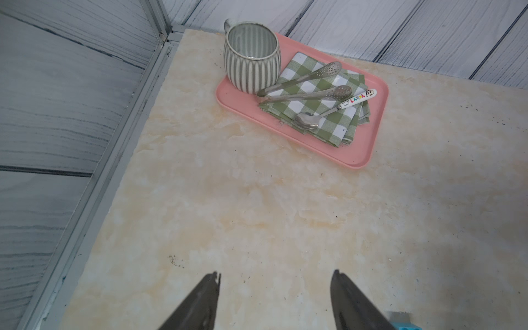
What's the approach distance from the fingertips to the spoon at (330,69)? Don't use digits.
fourteen inches
What is the projected distance from the fingertips to the pink tray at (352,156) along the approach direction? Don't use digits.
ten inches
Please tell me how far I should go up or down in the gripper's frame to center on the striped mug. Don't use digits.
five inches up
how far is the pink tray off the gripper centerline, left or right? Don't use digits.
six inches to the right
Along the direction of approach, how far does the striped mug lie ahead of the tips? Don't use digits.
fourteen inches
